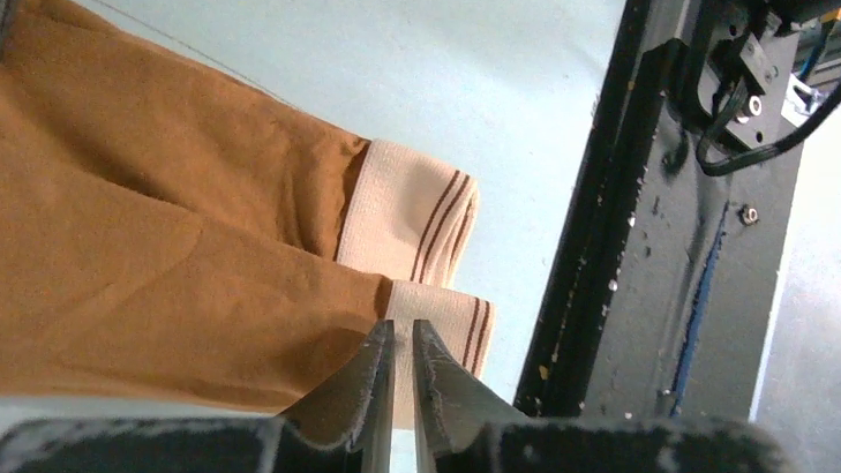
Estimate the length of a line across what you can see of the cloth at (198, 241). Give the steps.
Actual size ≈ 9.8 cm
Endpoints: (188, 400), (210, 70)
Apparent size = √((210 - 188)² + (400 - 70)²) = 331 px
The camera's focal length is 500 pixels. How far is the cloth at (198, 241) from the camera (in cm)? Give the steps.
Depth = focal length × actual size / apparent size = 500 × 9.8 / 331 = 14.8 cm
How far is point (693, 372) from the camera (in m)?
0.247
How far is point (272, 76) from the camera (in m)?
0.161
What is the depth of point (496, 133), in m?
0.201
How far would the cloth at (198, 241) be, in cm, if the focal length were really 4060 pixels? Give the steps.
Depth = focal length × actual size / apparent size = 4060 × 9.8 / 331 = 120.2 cm
